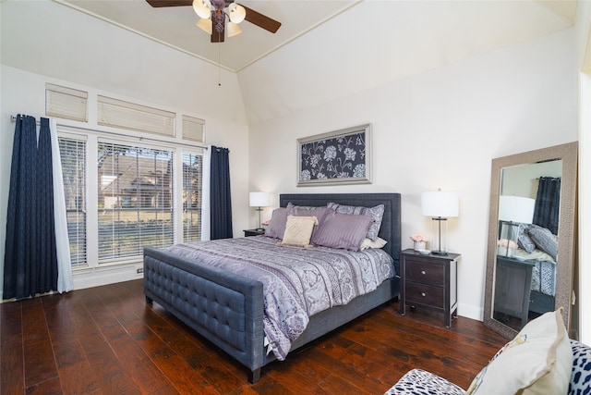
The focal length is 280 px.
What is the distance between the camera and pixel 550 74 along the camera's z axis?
2568mm

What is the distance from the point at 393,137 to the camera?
3.68 meters

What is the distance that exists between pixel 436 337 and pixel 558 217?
140 centimetres

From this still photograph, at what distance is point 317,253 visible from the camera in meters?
3.01

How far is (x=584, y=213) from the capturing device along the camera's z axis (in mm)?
2021

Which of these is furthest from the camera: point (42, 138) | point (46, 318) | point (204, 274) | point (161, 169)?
point (161, 169)

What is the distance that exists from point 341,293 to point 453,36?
9.30 feet

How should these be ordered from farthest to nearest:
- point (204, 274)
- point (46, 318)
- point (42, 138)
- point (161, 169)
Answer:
1. point (161, 169)
2. point (42, 138)
3. point (46, 318)
4. point (204, 274)

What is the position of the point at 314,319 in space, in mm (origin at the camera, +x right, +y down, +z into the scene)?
(156, 1005, 2344)

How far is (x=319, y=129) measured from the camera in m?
4.54

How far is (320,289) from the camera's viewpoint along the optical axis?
2371 millimetres

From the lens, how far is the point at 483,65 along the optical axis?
2.96m

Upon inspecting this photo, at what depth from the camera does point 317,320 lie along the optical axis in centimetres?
237

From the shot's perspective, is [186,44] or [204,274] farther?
[186,44]

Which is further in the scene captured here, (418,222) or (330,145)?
(330,145)

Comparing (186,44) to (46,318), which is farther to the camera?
(186,44)

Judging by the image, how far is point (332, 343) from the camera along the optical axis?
2.49 m

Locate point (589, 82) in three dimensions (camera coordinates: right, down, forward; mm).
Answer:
(2105, -819, 2035)

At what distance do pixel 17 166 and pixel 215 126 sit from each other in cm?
287

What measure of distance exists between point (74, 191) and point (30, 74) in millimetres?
1541

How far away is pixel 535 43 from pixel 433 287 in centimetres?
252

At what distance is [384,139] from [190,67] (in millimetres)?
3169

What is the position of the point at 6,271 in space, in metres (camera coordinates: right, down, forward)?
(-3.43, 0.88, 3.38)
